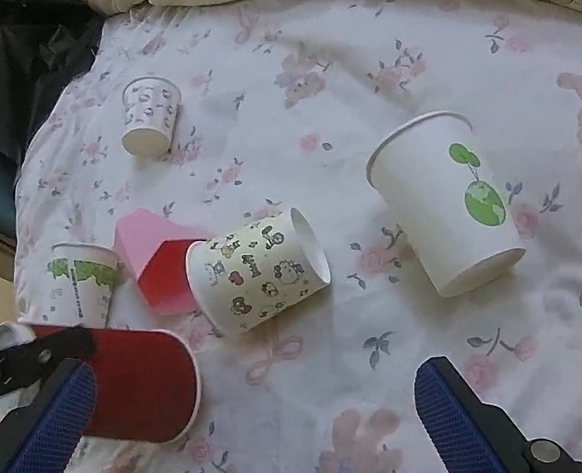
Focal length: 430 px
1. Estimate depth: the point located at (449, 206).
20.1 centimeters
2. How far is the spot at pixel (349, 2) from me, looking through this camera?
37.9 centimeters
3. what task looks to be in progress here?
Probably picking up or sorting cups
4. From this vantage point, how far off is the spot at pixel (233, 397)?
28.3 centimeters
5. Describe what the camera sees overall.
Several cups sit on a pale floral cloth, some upright and some lying on their sides. Most are white, some with green or patterned markings, and there is a red one at the lower left beside a pink faceted object. Dark gripper fingers reach in from the bottom of the view.
